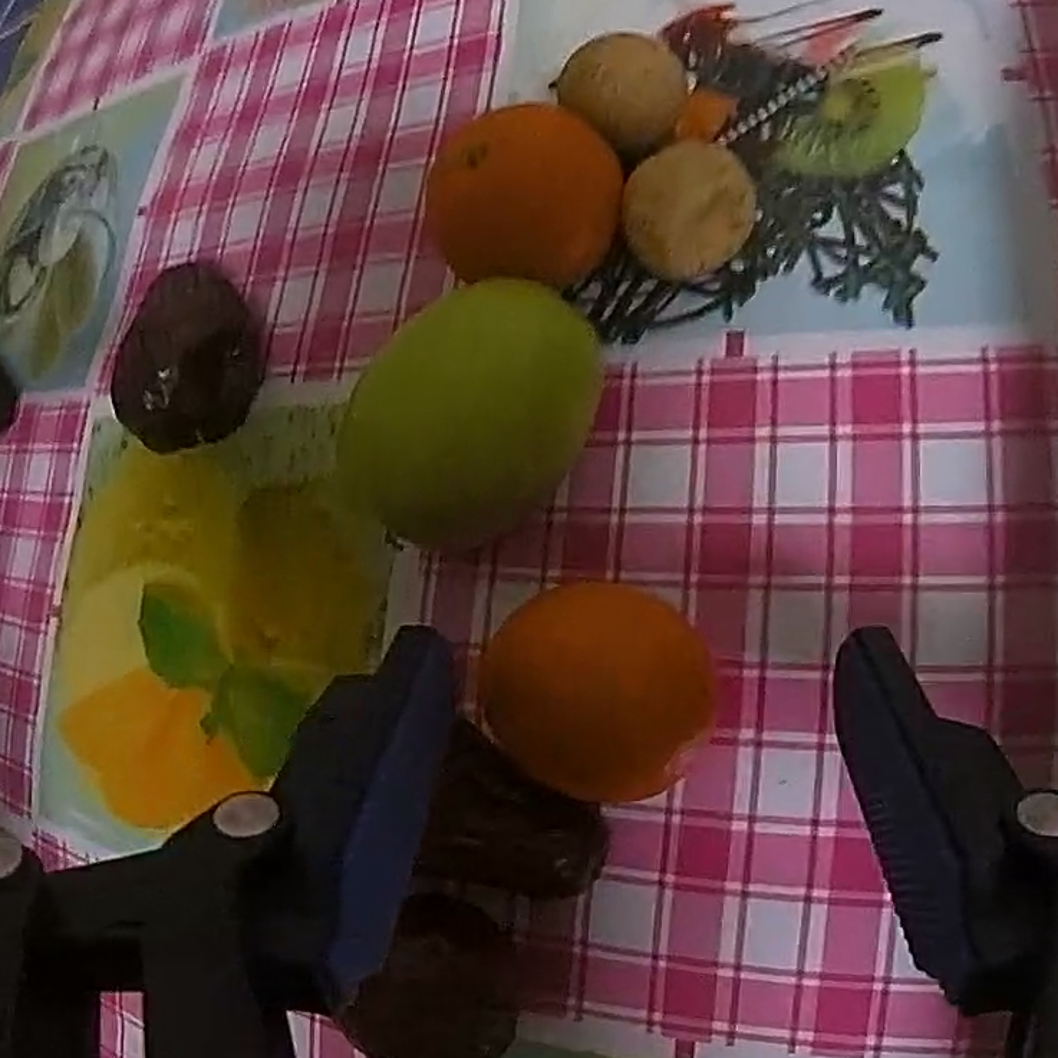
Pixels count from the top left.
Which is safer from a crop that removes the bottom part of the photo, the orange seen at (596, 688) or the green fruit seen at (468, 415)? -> The green fruit.
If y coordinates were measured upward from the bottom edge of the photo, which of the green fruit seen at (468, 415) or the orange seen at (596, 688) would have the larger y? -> The green fruit.
